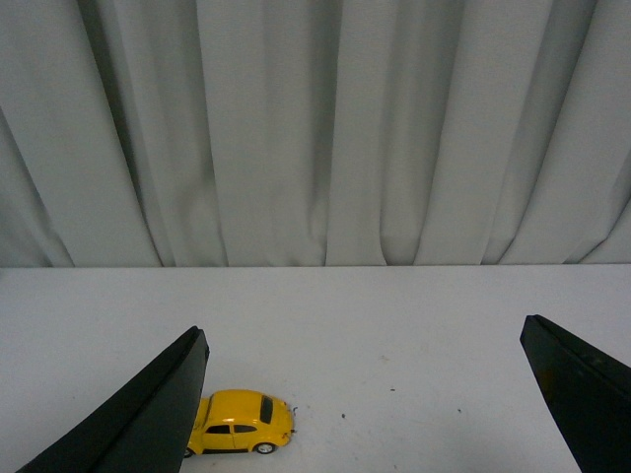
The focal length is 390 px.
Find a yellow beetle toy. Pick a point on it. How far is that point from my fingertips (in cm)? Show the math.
Where the fingertips would meet: at (346, 329), depth: about 10.0 cm
Yellow beetle toy: at (239, 423), depth: about 31.1 cm
Ahead = object depth - fingertip depth = 31.1 - 10.0 = 21.1 cm
Right of the fingertips: about -6.9 cm
Down from the fingertips: about 12.2 cm
Total distance = sqrt(ahead^2 + right^2 + down^2) = sqrt(21.1^2 + (-6.9)^2 + 12.2^2) = 25.3 cm
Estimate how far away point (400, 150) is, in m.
0.456
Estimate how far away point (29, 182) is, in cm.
49.9
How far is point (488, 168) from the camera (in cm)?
45.1
